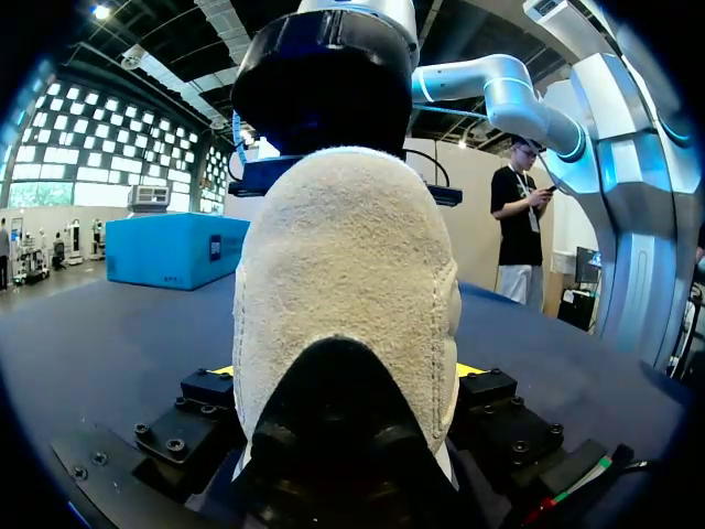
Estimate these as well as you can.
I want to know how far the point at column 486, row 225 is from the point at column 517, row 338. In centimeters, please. I get 227.1 cm.
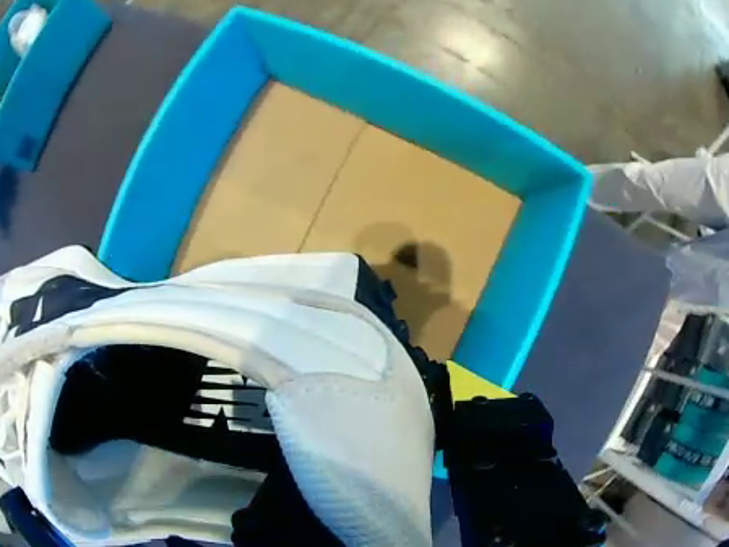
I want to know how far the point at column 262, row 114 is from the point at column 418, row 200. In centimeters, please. I get 21.9 cm.
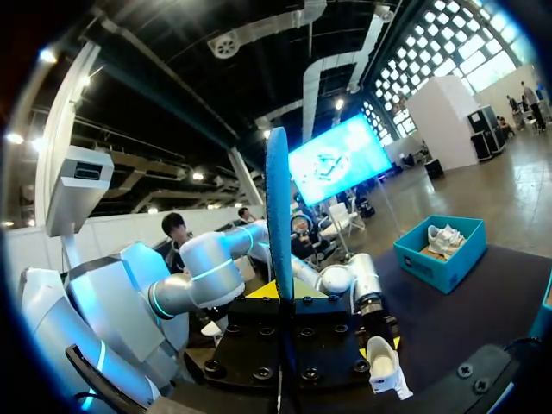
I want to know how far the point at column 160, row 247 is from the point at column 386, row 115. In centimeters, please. I get 829.5 cm.
